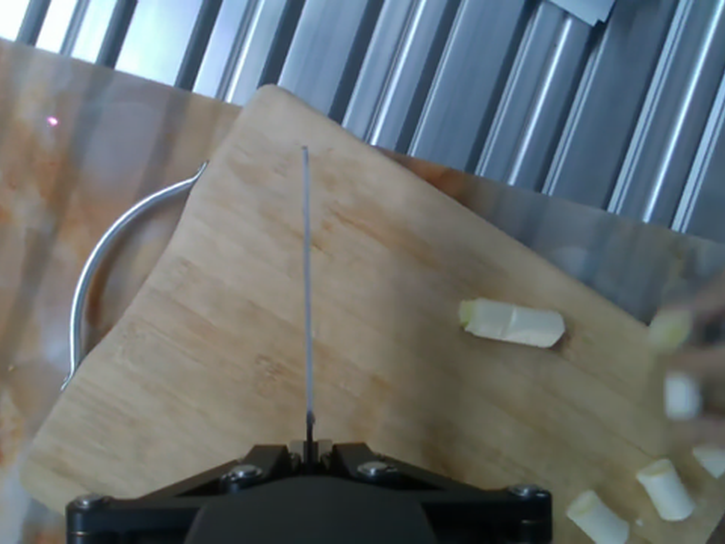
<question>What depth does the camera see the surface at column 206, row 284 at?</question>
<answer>Around 33.5 cm</answer>
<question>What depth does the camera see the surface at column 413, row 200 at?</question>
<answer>Around 35.1 cm</answer>
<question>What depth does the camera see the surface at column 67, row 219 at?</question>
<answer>Around 33.9 cm</answer>
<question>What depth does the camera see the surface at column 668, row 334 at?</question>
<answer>Around 37.4 cm</answer>
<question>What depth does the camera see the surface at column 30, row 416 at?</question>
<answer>Around 34.1 cm</answer>
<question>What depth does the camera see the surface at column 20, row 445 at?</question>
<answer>Around 34.1 cm</answer>
